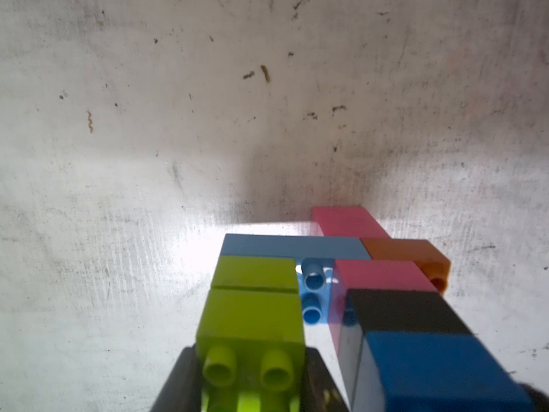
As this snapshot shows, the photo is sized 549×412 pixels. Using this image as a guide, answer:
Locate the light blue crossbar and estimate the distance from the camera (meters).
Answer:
(285, 247), 0.126 meters

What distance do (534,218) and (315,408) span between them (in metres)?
0.194

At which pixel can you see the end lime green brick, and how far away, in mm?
[255, 317], 90 mm

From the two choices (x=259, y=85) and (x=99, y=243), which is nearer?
(x=259, y=85)

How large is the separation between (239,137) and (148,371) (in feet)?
0.562

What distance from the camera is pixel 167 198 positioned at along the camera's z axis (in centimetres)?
16.5

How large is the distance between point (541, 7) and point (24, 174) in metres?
0.285

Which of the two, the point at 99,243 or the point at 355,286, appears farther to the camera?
the point at 99,243

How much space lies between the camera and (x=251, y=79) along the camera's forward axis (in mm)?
149

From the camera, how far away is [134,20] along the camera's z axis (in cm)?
13.5

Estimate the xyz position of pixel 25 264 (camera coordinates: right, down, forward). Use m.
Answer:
(-0.158, 0.034, 0.170)

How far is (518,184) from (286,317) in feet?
0.566

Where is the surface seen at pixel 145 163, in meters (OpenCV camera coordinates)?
(-0.074, -0.023, 0.157)

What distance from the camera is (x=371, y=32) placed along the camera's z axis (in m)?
0.148

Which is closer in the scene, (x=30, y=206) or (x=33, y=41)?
(x=33, y=41)

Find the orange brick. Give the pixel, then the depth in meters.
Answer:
(408, 254), 0.125 meters

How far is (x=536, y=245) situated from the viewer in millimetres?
197

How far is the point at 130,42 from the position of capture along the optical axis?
0.138 m

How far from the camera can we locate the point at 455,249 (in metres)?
0.194

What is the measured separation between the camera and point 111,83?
14.3 centimetres
